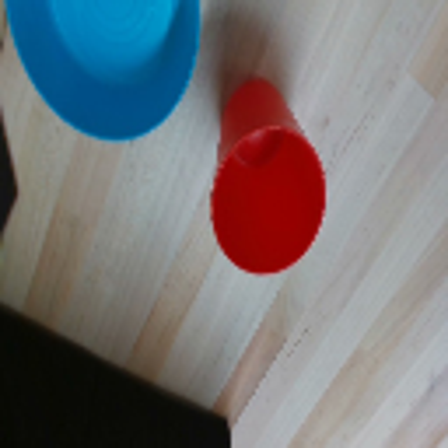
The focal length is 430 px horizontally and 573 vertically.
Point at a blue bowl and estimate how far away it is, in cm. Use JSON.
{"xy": [110, 68], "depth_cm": 31.0}
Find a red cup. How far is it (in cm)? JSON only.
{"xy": [267, 197], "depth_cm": 32.6}
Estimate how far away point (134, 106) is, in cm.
29.9
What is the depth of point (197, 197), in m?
0.36
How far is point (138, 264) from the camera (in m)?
0.39
